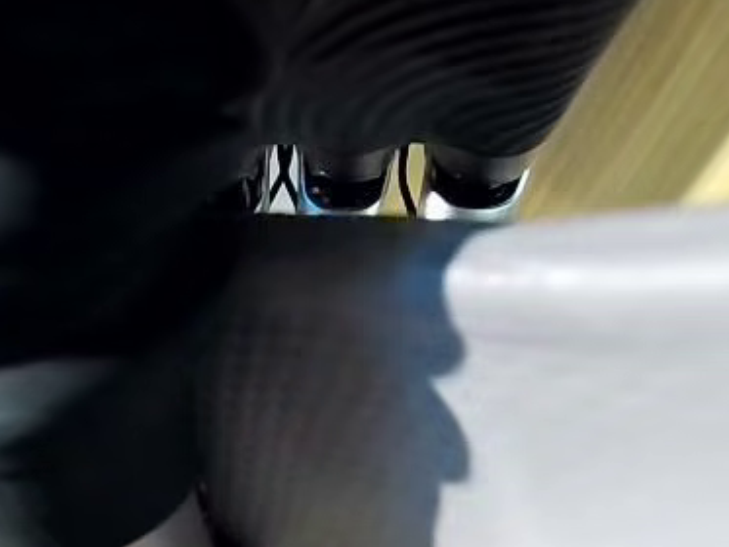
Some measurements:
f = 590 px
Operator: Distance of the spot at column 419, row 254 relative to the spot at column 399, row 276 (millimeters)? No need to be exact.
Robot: Approx. 3 millimeters
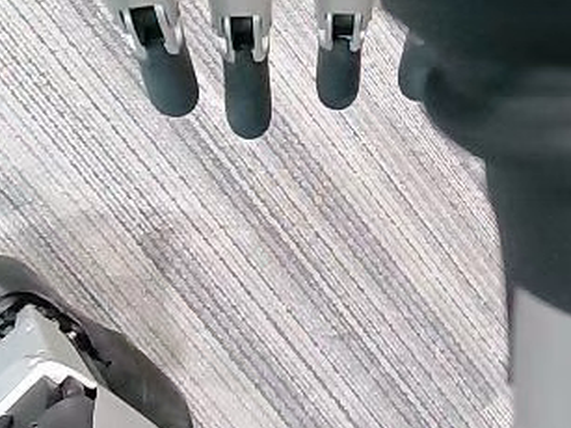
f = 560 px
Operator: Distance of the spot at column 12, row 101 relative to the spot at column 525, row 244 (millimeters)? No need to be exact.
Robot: Approx. 427 millimeters
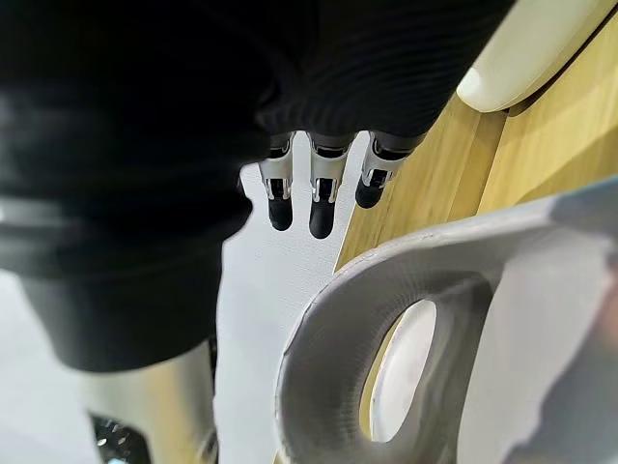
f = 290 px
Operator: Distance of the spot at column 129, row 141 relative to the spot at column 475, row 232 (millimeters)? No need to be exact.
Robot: Approx. 77 millimeters
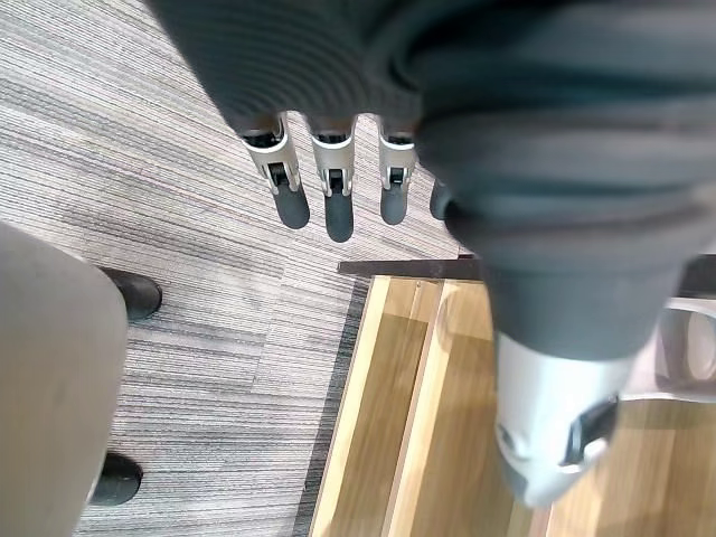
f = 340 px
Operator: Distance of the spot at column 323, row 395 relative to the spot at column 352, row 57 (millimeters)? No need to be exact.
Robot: Approx. 647 millimeters
